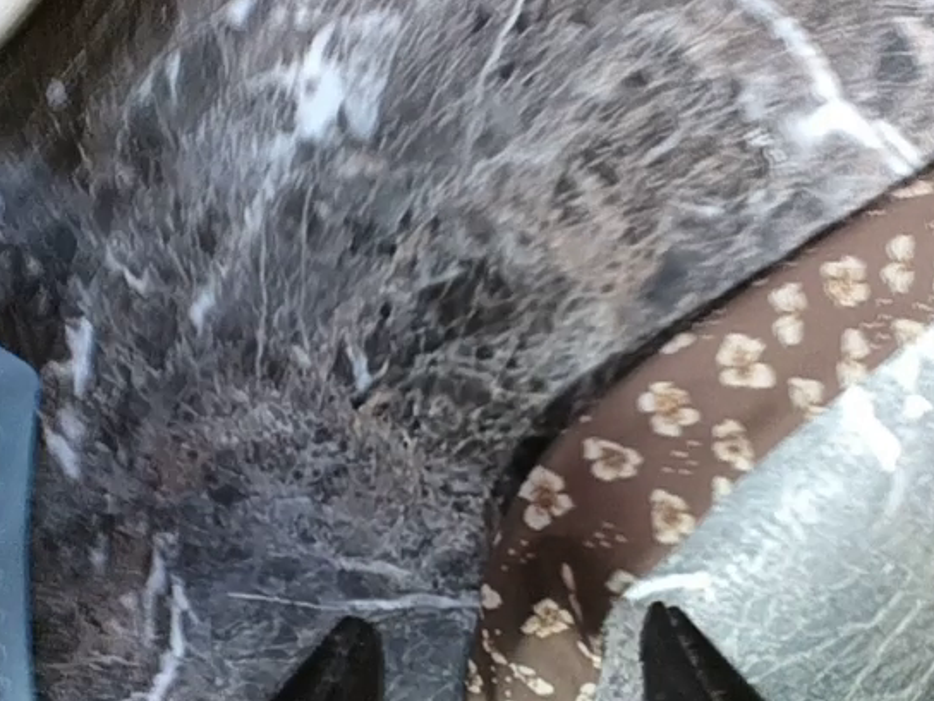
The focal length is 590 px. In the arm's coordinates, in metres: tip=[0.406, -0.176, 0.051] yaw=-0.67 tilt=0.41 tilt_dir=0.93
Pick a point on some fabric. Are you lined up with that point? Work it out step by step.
Fabric: at (629, 480)
Spot straight below the gripper: (514, 578)
Offset right in the image ≈ 0.024 m
Offset up in the image ≈ 0.021 m
Image right, in the arm's axes = (cos(yaw), sin(yaw)) = (cos(-0.67), sin(-0.67)) = (0.784, -0.621)
Image up, in the arm's axes = (-sin(yaw), cos(yaw)) = (0.621, 0.784)
Move = offset right × image right + offset up × image up = 0.024 × (0.784, -0.621) + 0.021 × (0.621, 0.784) = (0.032, 0.002) m
New position = tip + move = (0.406, -0.176) + (0.032, 0.002) = (0.438, -0.174) m
Distance to move = √(0.032² + 0.002²) = 0.032 m
Lined up (within 0.02 m)? 0.032 ≥ 0.02, so no
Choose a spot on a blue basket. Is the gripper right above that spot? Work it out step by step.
Blue basket: at (0, 382)
Spot straight below the gripper: (514, 578)
Offset right in the image ≈ -0.125 m
Offset up in the image ≈ 0.044 m
Image right, in the arm's axes = (cos(yaw), sin(yaw)) = (cos(-0.67), sin(-0.67)) = (0.784, -0.621)
Image up, in the arm's axes = (-sin(yaw), cos(yaw)) = (0.621, 0.784)
Move = offset right × image right + offset up × image up = -0.125 × (0.784, -0.621) + 0.044 × (0.621, 0.784) = (-0.071, 0.112) m
New position = tip + move = (0.406, -0.176) + (-0.071, 0.112) = (0.335, -0.064) m
Distance to move = √((-0.071)² + 0.112²) = 0.133 m
Lined up (within 0.02 m)? 0.133 ≥ 0.02, so no
